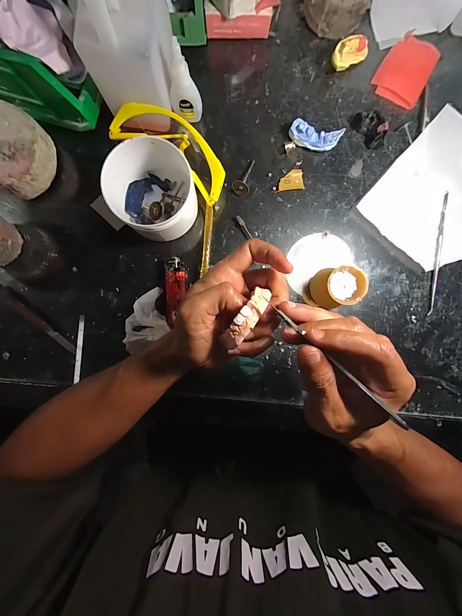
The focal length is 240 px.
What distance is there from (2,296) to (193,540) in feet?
1.104

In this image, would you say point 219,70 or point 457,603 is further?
point 219,70

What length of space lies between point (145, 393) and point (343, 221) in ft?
1.026

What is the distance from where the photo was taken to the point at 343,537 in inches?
9.75

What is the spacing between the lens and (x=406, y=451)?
0.771 ft

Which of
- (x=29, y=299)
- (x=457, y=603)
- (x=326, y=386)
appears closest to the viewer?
(x=326, y=386)

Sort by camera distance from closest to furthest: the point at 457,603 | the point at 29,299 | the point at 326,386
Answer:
the point at 326,386, the point at 457,603, the point at 29,299

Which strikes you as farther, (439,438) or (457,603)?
(439,438)

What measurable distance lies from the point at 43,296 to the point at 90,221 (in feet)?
0.367

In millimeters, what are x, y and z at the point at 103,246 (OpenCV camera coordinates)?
(-160, -77, 299)

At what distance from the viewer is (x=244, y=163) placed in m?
0.306

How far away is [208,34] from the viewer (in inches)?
11.73

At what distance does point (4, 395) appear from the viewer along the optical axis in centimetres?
57.0

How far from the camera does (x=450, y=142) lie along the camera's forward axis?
30.5 centimetres

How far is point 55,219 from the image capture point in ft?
0.990

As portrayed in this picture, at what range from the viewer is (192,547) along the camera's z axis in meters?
0.200

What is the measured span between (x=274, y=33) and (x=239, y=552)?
570mm

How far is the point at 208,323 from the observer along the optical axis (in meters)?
0.190

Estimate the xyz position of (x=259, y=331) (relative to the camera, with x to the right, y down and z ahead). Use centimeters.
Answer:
(2.4, 2.1, 20.7)

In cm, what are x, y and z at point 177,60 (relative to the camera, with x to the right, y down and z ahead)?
(-5.2, -24.2, 23.3)

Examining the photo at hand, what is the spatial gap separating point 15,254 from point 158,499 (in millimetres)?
332

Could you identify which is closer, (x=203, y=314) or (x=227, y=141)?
(x=203, y=314)

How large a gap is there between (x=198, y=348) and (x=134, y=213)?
7.92 inches
